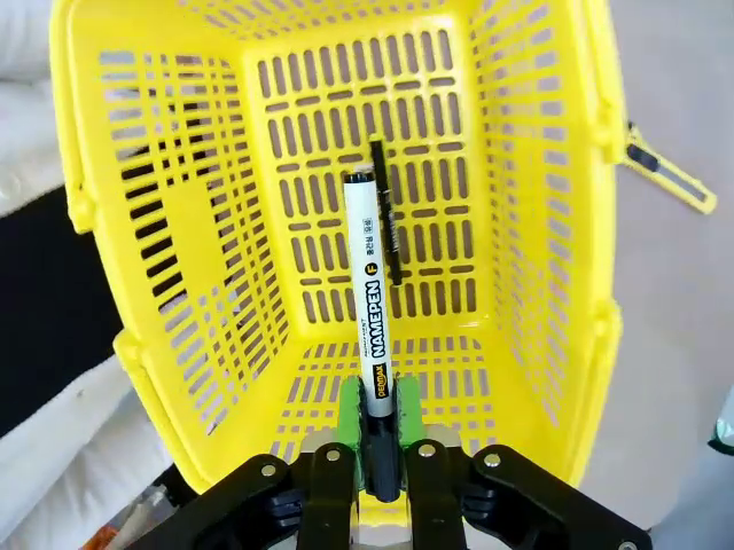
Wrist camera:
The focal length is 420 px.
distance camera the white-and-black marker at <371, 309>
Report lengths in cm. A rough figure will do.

Depth: 13 cm.

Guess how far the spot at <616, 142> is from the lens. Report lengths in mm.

134 mm from the camera.

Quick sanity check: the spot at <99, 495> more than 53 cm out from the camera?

No

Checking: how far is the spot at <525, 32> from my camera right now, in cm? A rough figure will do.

Looks like 18 cm.

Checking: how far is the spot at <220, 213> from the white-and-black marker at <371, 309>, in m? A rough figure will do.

~0.21 m

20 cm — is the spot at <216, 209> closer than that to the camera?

No

